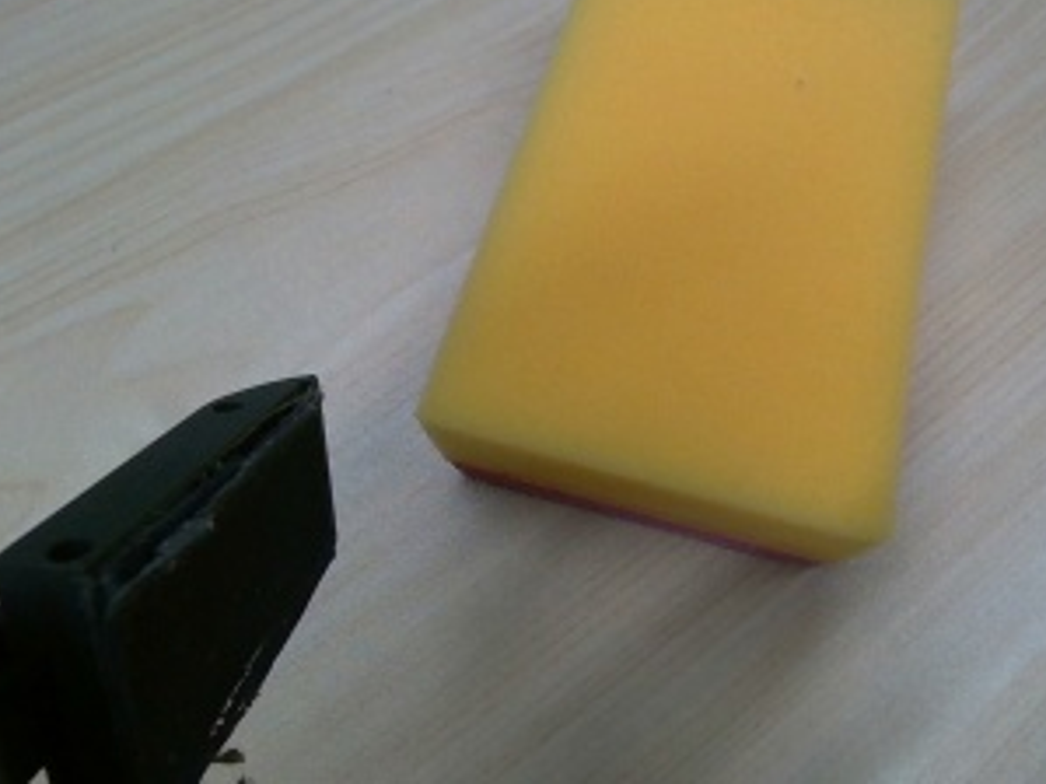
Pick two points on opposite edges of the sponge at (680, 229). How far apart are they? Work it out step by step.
Physical span ≈ 6.8 cm
Edge pixels: (502, 194), (917, 277)
Span in pixels = √((917 − 502)² + (277 − 194)²) = 423 px
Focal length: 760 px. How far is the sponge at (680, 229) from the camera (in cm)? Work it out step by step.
Depth = focal length × physical span / span in pixels = 760 × 6.8 / 423 = 12.2 cm
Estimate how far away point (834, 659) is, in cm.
12.9
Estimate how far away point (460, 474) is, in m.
0.140
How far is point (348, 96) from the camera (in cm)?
17.3
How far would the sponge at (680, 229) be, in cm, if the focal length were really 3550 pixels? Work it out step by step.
Depth = focal length × physical span / span in pixels = 3550 × 6.8 / 423 = 57.1 cm
